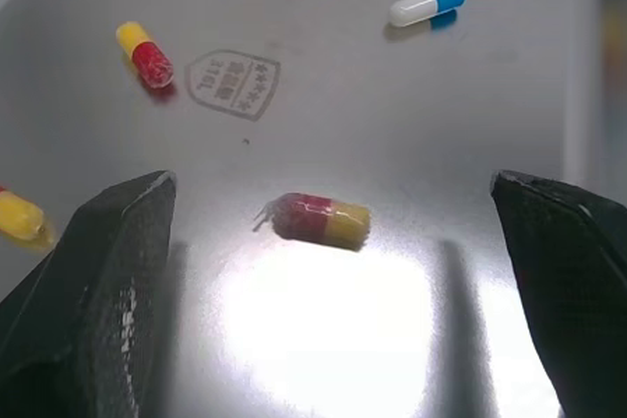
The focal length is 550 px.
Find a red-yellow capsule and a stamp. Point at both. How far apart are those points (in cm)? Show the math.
Red-yellow capsule: at (155, 69), depth ≈ 13.7 cm
Stamp: at (233, 83), depth ≈ 14.2 cm
Difference across the image ≈ 1.9 cm
Depth difference = 14.2 − 13.7 = 0.5 cm
Distance = √(difference across the image² + depth difference²) = √(1.9² + 0.5²) = 2.0 cm
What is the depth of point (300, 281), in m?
0.112
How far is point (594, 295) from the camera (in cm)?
7.0
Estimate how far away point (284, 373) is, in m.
0.102
